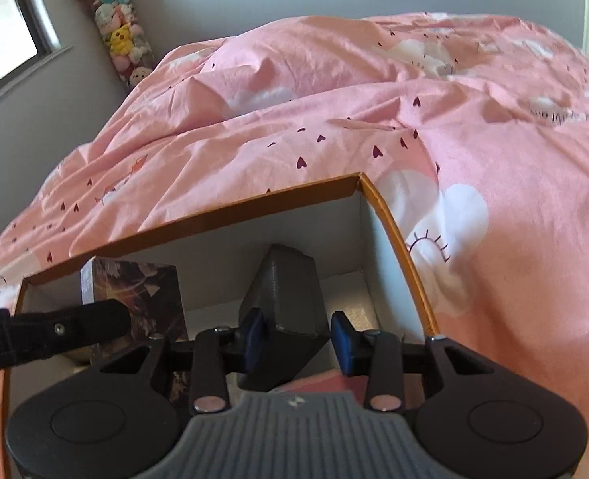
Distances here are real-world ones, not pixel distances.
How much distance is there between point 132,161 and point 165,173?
129 mm

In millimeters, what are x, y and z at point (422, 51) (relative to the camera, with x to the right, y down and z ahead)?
(253, -376, 470)

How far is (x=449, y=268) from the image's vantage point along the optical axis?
23.6cm

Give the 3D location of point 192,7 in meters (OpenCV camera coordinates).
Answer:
(-0.652, -1.477, 1.397)

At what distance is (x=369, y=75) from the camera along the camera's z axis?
42.2 cm

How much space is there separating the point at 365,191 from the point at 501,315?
127 mm

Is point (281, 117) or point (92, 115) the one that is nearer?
point (281, 117)

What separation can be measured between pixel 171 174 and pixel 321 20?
41.3 cm

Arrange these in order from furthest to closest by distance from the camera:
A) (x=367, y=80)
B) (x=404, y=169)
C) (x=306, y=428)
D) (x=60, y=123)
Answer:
(x=60, y=123) → (x=367, y=80) → (x=404, y=169) → (x=306, y=428)

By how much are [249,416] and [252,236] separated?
0.158 meters

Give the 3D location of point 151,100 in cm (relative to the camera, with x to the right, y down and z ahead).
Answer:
(-29.2, -28.5, 51.6)

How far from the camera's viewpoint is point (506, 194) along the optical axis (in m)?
0.190

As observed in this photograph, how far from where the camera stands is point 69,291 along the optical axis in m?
0.208

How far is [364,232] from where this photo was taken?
0.679 ft

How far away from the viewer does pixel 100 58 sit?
4.505ft

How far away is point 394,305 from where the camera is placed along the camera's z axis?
0.560ft

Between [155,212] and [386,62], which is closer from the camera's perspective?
[155,212]

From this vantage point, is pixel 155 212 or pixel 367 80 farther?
pixel 367 80

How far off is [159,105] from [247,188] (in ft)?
1.180

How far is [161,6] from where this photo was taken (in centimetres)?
135.9

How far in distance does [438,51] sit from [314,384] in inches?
24.99

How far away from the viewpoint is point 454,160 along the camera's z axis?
240 millimetres

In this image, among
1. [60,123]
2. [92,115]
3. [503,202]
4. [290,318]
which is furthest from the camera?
[92,115]
